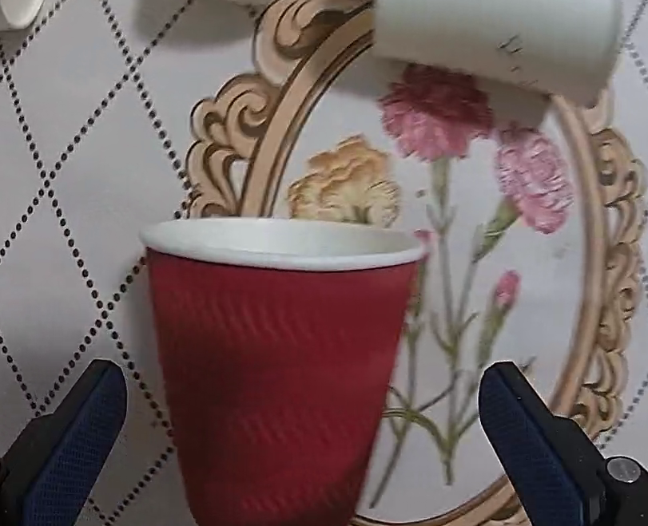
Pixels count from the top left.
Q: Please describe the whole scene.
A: A red paper cup with a white rim and interior is held in view between two dark gripper fingers. Behind it is a pale surface patterned with dotted diagonal lines and a decorative golden-brown frame around pink and yellow flowers. A white cylindrical object is partly visible near the top right, and a small part of another white object appears in the top left corner.
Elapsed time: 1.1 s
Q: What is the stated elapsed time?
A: The stated elapsed time is 1.1 s.
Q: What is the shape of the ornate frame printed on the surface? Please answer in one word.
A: Oval
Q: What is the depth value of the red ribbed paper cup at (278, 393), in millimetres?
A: 124 mm
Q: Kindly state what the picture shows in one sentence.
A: The picture shows a red paper cup between the two fingers of a gripper, above a pale surface decorated with flowers, an ornate frame and dotted lines.
